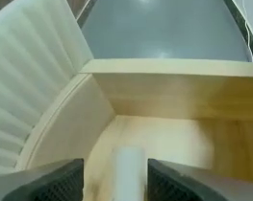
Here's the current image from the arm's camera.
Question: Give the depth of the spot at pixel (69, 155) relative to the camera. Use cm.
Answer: 14.4

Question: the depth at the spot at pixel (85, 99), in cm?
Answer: 13.0

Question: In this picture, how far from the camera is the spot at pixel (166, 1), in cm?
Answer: 119.8

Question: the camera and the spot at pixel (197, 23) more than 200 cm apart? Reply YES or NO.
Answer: NO

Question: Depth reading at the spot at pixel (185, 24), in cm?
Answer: 102.4

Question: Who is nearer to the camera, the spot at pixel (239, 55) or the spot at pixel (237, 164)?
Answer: spot at pixel (237, 164)

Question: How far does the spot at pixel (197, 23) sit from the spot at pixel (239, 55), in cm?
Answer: 41.8

